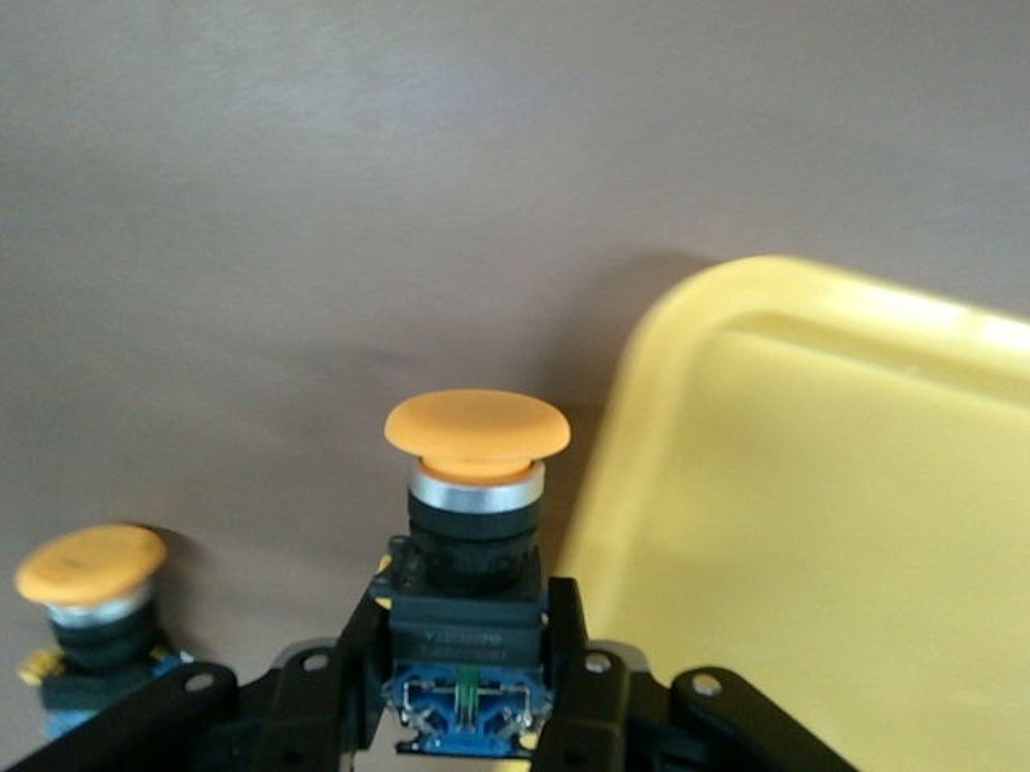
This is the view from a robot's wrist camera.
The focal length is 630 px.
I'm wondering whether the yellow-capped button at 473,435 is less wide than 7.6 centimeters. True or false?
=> True.
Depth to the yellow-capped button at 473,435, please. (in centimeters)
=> 12.8
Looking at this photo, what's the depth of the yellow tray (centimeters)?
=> 21.0
